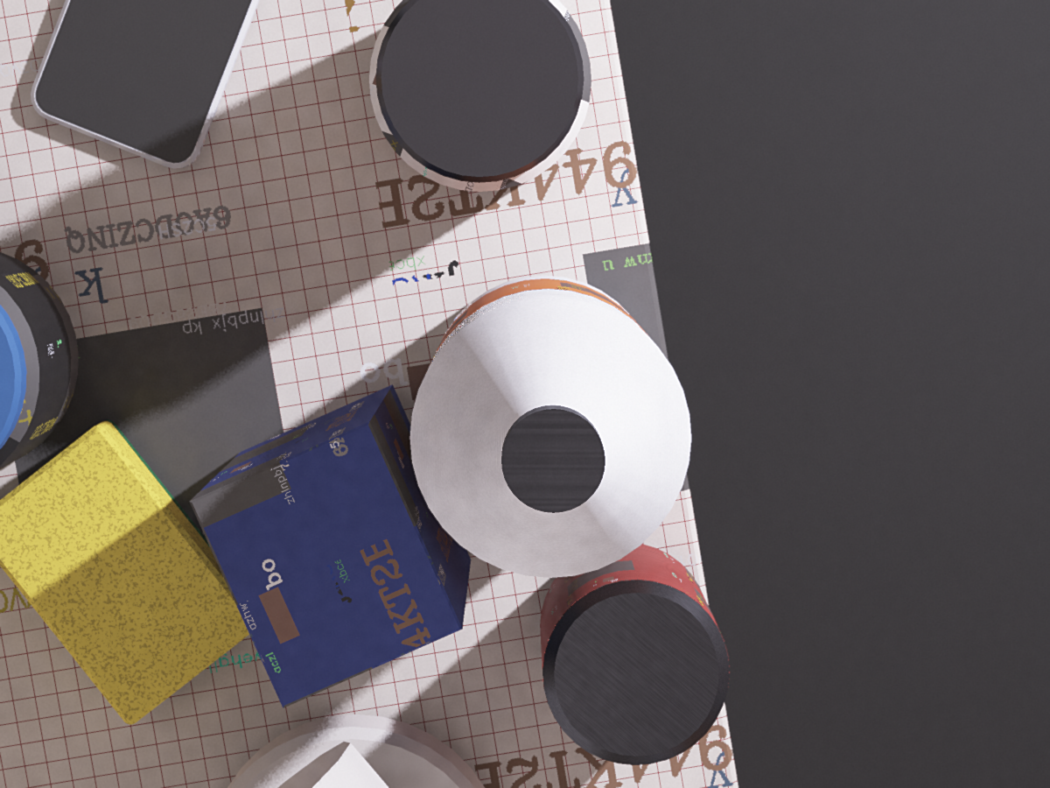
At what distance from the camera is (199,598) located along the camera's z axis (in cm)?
115.6

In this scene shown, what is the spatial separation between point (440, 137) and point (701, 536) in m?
1.023

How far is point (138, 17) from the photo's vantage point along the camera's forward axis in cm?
116.3

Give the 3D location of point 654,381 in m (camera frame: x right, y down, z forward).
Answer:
(0.040, -0.004, 0.935)

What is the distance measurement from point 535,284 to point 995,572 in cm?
103.0

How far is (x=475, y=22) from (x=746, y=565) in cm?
104.2

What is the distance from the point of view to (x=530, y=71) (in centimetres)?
104.2

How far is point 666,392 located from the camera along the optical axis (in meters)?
0.939

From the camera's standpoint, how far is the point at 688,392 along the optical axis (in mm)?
2032

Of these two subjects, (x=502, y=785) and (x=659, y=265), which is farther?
(x=659, y=265)

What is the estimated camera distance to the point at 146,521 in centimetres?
115.3

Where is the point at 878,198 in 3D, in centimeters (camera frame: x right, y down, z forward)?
(23.6, -13.1, 202.3)

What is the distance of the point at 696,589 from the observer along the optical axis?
1.126 metres

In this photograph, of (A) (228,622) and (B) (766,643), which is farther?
(B) (766,643)

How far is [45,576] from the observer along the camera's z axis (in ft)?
3.789

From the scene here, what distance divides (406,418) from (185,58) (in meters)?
0.163

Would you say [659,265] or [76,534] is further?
[659,265]
